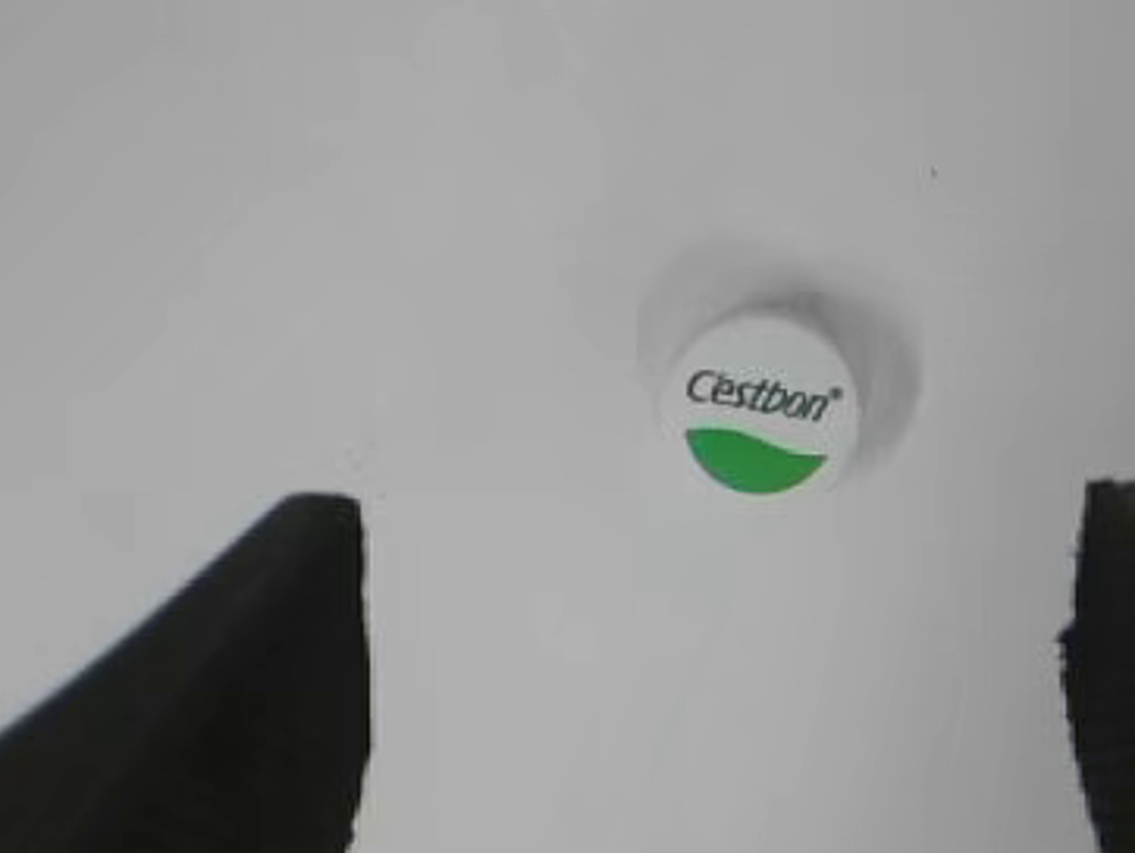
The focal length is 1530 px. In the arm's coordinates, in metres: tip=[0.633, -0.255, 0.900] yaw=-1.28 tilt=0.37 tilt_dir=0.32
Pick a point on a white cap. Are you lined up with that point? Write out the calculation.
White cap: pixel (760, 412)
Spot straight below the gripper: (725, 423)
Gap right in the image ≈ 0.005 m
Gap up in the image ≈ 0.002 m
Image right, in the arm's axes = (cos(yaw), sin(yaw)) = (cos(-1.28), sin(-1.28)) = (0.287, -0.958)
Image up, in the arm's axes = (-sin(yaw), cos(yaw)) = (0.958, 0.287)
Move = gap right × image right + gap up × image up = 0.005 × (0.287, -0.958) + 0.002 × (0.958, 0.287) = (0.003, -0.004) m
Target = tip + move = (0.633, -0.255) + (0.003, -0.004) = (0.636, -0.259) m
Distance to move = √(0.003² + (-0.004)²) = 0.005 m
Lined up (within 0.02 m)? 0.005 < 0.02, so yes
